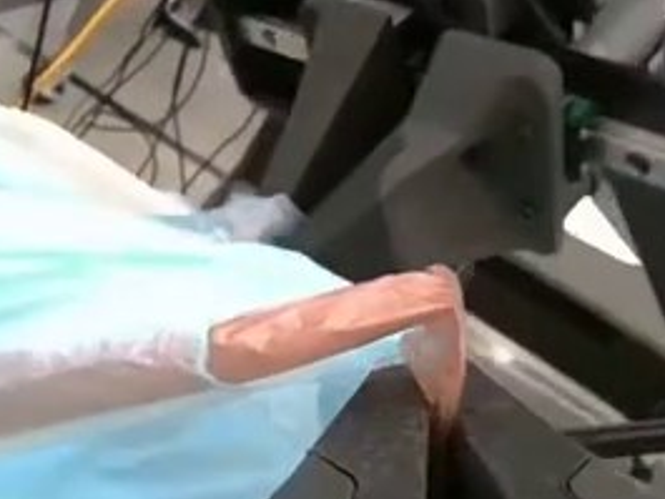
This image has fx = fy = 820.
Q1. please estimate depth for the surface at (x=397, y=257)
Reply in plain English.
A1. The surface at (x=397, y=257) lies at roughly 7.4 inches from the camera.

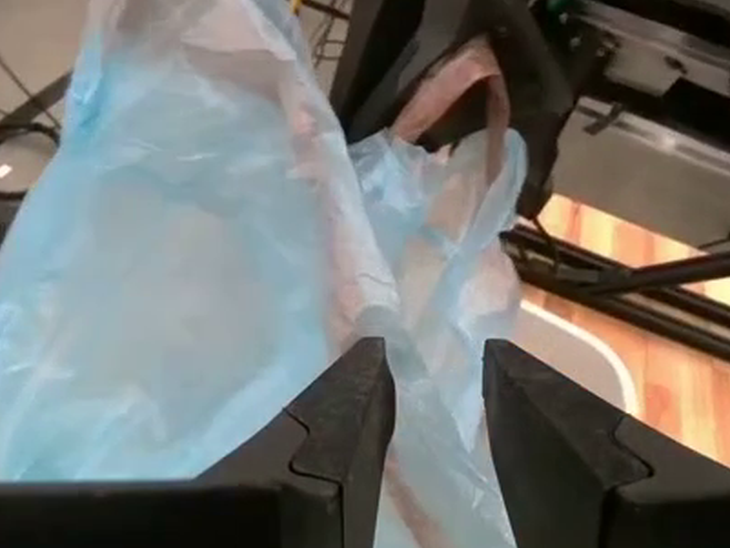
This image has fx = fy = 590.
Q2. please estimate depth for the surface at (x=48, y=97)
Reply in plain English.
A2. The surface at (x=48, y=97) lies at roughly 76.2 inches from the camera.

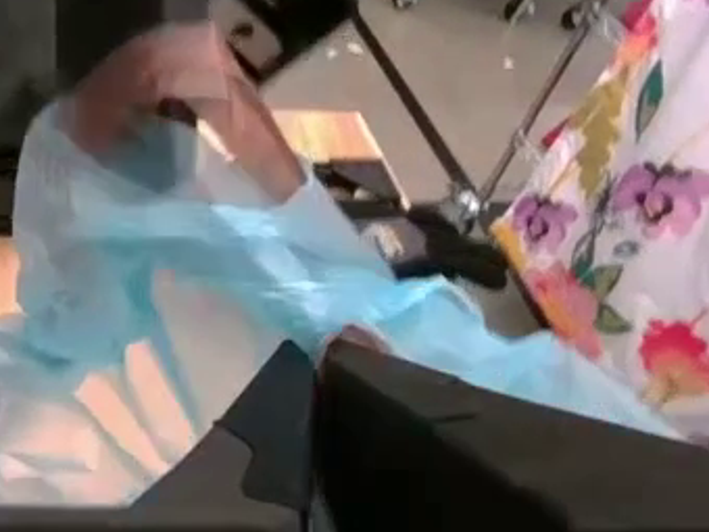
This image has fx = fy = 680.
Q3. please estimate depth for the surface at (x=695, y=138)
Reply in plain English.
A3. The surface at (x=695, y=138) lies at roughly 51.4 inches from the camera.

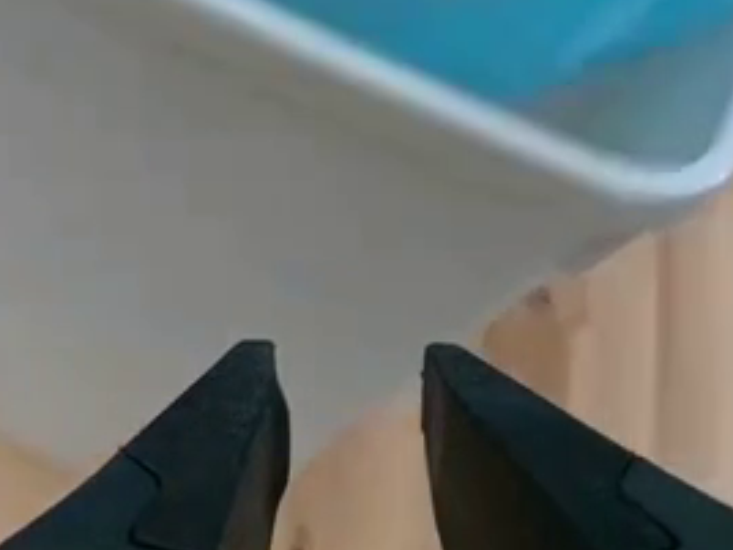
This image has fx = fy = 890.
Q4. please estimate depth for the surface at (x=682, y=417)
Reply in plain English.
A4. The surface at (x=682, y=417) lies at roughly 19.8 inches from the camera.

